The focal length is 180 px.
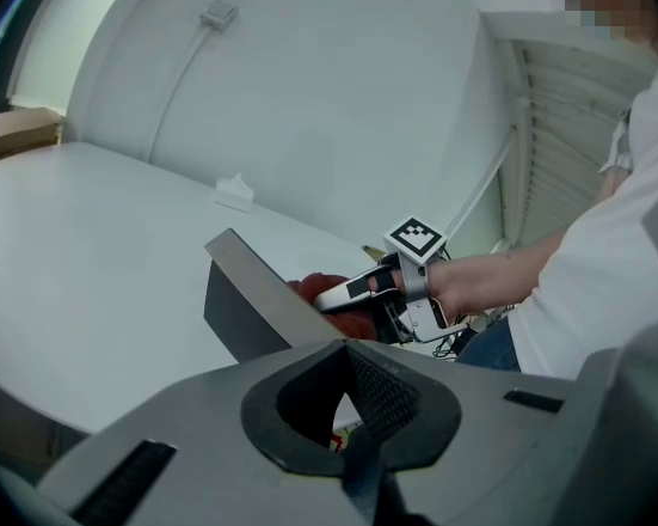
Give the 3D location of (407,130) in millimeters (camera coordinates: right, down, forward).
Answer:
(359, -611, 672)

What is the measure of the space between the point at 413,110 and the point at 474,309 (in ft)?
2.904

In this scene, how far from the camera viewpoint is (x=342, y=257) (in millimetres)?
588

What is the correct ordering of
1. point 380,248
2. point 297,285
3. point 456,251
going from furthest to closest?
point 456,251, point 380,248, point 297,285

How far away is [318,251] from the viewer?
0.521 m

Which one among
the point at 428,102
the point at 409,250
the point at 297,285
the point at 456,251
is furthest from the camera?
the point at 456,251

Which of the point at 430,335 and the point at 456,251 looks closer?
the point at 430,335

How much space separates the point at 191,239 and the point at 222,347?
196 mm

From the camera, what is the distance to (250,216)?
17.88 inches

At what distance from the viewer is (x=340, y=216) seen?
2.708ft

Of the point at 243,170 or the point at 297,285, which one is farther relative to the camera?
the point at 243,170

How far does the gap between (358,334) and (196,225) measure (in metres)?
0.346

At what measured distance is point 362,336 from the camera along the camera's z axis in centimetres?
21.7

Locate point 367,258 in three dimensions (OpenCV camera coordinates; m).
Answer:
(0.157, -0.017, 0.728)

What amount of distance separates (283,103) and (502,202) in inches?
139.93

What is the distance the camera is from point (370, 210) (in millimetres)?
884

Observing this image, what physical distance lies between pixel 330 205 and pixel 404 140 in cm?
47.3

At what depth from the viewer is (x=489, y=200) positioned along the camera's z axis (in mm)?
1824

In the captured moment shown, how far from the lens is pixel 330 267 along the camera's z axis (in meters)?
0.481

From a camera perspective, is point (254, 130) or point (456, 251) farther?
point (456, 251)

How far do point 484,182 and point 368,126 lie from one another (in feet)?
4.628

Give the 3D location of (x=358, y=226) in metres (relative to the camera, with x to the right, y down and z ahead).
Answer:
(0.154, -0.189, 0.913)

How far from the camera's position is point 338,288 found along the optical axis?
21.8 centimetres
